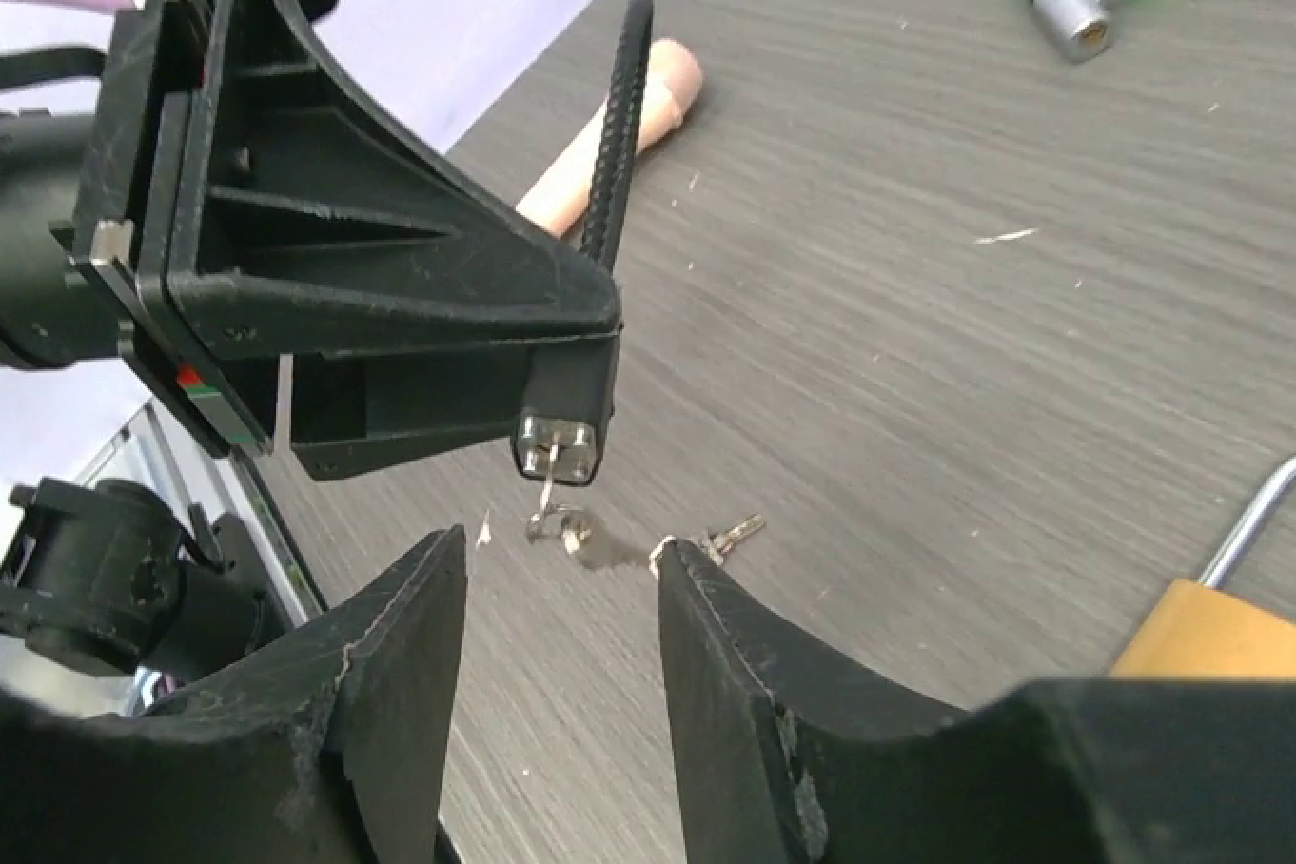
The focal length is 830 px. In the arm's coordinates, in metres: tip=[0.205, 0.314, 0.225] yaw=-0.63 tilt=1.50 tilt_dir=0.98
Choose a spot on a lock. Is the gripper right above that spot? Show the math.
Lock: at (1207, 636)
Going straight down, the gripper lands at: (846, 793)
Gap right in the image ≈ 0.123 m
Gap up in the image ≈ 0.029 m
Image right, in the arm's axes = (cos(yaw), sin(yaw)) = (cos(-0.63), sin(-0.63)) = (0.808, -0.589)
Image up, in the arm's axes = (-sin(yaw), cos(yaw)) = (0.589, 0.808)
Move = gap right · image right + gap up · image up = 0.123 · (0.808, -0.589) + 0.029 · (0.589, 0.808) = (0.116, -0.049) m
Goal = tip + move = (0.205, 0.314) + (0.116, -0.049) = (0.321, 0.265) m
Length of the move = √(0.116² + (-0.049)²) = 0.126 m
Lined up (within 0.02 m)? 0.126 ≥ 0.02, so no
